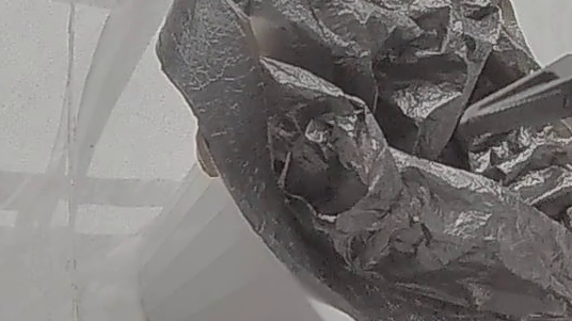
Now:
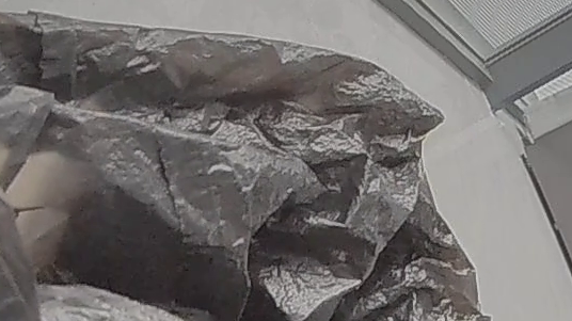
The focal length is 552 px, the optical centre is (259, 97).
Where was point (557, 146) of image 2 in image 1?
out of view
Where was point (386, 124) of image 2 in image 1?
out of view
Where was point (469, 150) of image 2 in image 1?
out of view
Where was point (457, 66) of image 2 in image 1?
out of view
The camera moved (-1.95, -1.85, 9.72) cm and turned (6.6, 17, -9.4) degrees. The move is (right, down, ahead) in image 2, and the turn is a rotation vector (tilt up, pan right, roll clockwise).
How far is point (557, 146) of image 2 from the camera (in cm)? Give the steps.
Same point in image 1: out of view, so can't triangulate
Estimated depth ≈ 169.8 cm
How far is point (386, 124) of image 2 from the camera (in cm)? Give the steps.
Same point in image 1: out of view, so can't triangulate
Estimated depth ≈ 20.7 cm
